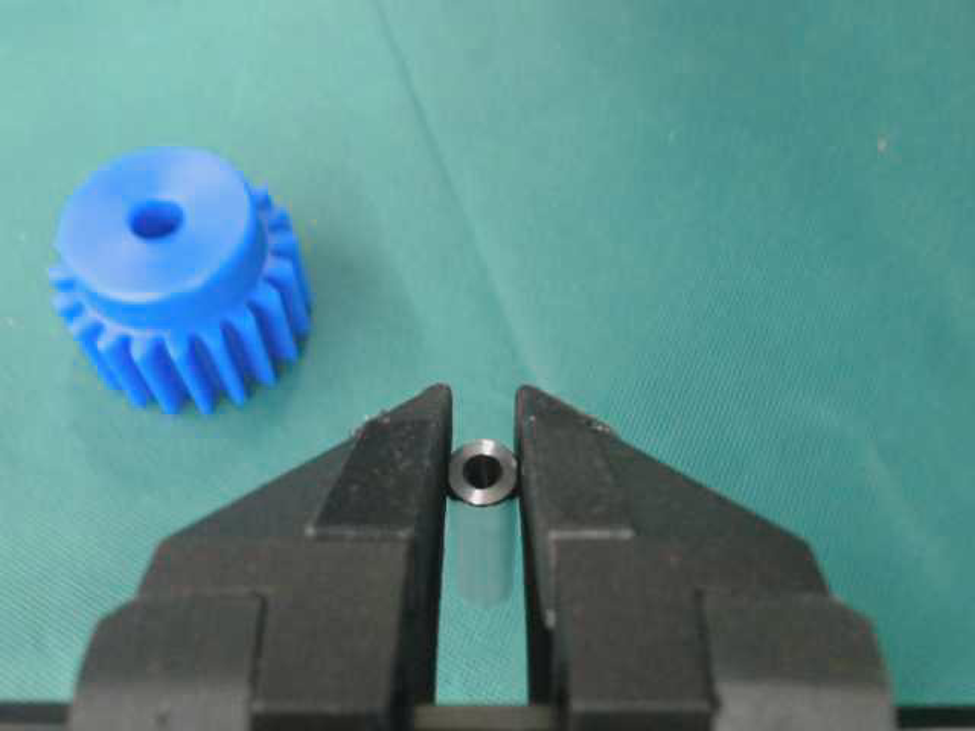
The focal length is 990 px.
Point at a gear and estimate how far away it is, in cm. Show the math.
Position in the image: (177, 277)
Opposite edges: (107, 166), (251, 381)
Span in pixels = sqrt((251 - 107)^2 + (381 - 166)^2) = 259 px
Actual span: about 6.8 cm
Depth = focal length * actual span / span in pixels = 990 * 6.8 / 259 = 26.0 cm
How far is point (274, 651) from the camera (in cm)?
7.9
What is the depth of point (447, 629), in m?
0.240
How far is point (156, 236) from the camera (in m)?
0.260
